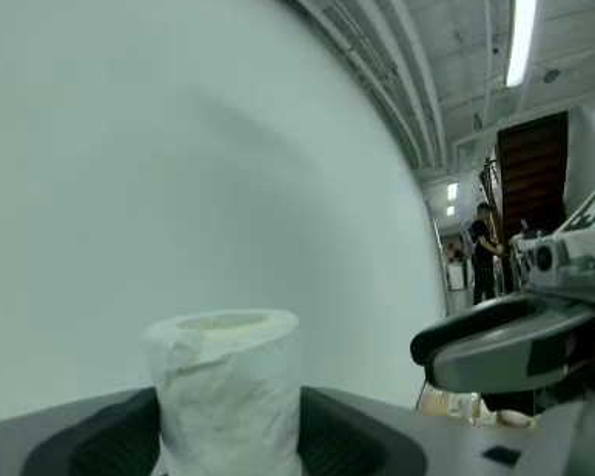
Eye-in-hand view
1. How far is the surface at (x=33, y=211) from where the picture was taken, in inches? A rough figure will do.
3 inches
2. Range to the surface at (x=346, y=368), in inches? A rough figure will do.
14 inches
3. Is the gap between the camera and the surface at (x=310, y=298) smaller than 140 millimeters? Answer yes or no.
no
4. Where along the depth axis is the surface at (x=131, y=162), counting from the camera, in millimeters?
149 millimeters
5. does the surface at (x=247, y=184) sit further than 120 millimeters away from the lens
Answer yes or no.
yes
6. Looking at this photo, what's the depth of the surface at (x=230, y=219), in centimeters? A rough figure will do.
22 centimeters
